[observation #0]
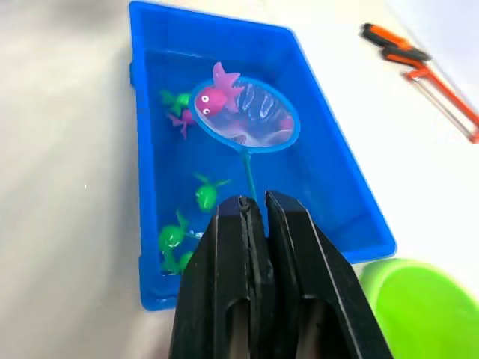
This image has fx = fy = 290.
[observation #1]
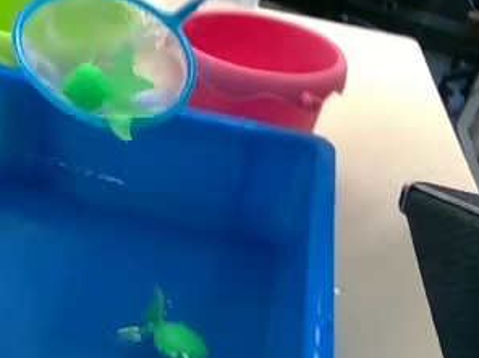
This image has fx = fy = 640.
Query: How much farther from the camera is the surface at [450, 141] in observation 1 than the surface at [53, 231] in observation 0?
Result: 32.0 cm
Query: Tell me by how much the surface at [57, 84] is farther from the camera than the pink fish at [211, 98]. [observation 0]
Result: 7.8 cm
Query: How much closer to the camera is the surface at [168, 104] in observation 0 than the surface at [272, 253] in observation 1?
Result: 4.8 cm
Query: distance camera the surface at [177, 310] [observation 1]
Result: 29.1 cm
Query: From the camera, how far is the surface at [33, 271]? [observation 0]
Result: 20.0 cm
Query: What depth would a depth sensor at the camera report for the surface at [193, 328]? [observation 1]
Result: 28.3 cm
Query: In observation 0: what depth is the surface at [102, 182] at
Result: 24.6 cm
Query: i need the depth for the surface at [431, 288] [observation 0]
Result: 22.1 cm
